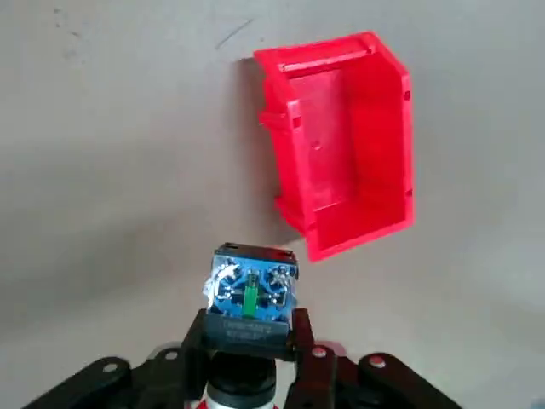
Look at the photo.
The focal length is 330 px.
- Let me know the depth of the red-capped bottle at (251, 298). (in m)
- Roughly 0.125 metres from the viewpoint.
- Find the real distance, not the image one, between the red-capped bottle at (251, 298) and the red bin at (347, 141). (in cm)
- It comes to 25.8 centimetres.
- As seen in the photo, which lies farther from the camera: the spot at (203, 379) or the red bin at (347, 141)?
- That's the red bin at (347, 141).
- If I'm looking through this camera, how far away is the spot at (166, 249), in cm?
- The spot at (166, 249) sits about 31.8 centimetres away.
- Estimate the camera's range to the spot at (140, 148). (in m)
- I'd estimate 0.283 metres.
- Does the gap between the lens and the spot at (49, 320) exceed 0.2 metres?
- yes
